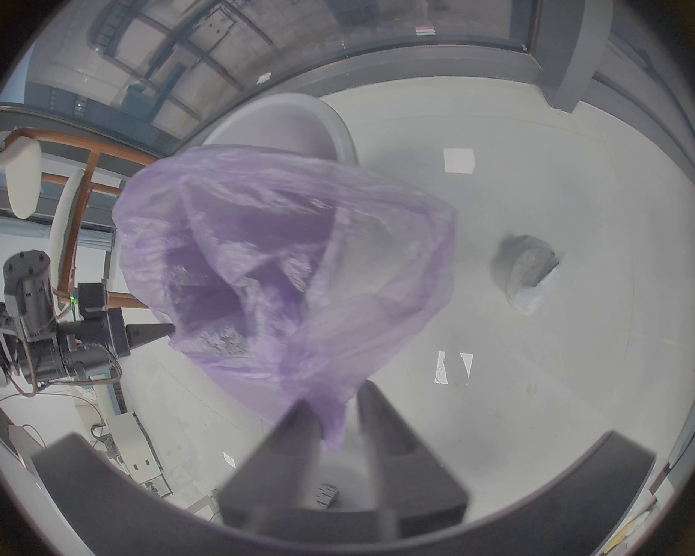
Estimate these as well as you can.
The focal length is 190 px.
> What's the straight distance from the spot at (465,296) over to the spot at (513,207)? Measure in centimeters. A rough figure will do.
I'd say 17 cm.
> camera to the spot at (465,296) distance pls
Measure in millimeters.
The camera is 270 mm from the spot at (465,296).
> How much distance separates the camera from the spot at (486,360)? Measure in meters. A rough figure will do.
Roughly 0.25 m from the viewpoint.
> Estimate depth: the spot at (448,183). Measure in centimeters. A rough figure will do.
That's 29 cm.
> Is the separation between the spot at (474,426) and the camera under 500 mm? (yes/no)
Yes.
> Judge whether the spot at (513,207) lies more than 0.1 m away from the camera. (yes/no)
Yes.
